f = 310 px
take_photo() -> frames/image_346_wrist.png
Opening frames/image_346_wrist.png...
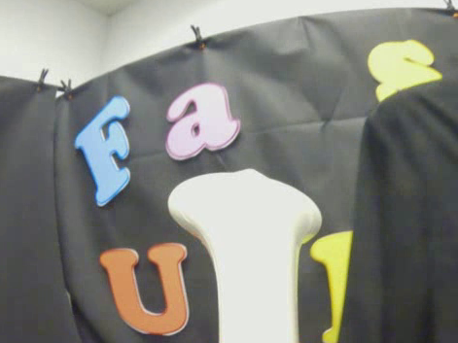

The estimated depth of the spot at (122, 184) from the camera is 79.6 centimeters.
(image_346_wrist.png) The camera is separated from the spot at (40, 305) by 67.8 centimeters.
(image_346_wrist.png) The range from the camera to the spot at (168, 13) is 113.8 centimeters.
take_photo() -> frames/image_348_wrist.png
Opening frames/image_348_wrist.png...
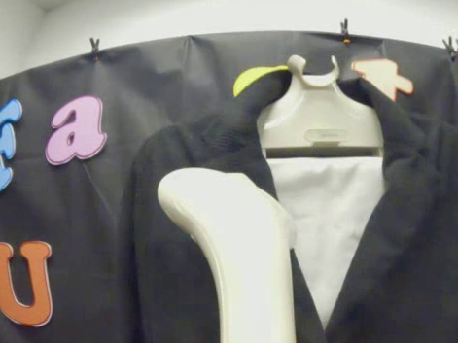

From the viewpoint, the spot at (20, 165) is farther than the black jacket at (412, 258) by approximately 53.6 centimeters.
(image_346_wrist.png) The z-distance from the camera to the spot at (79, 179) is 85.8 centimeters.
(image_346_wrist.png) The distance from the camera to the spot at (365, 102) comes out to 66.5 centimeters.
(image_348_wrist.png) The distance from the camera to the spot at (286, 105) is 31.0 centimeters.
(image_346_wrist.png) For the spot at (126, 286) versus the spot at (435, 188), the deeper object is the spot at (126, 286).
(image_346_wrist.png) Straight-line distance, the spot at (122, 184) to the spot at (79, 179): 17.5 centimeters.
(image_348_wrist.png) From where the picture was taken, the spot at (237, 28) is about 85.8 centimeters away.
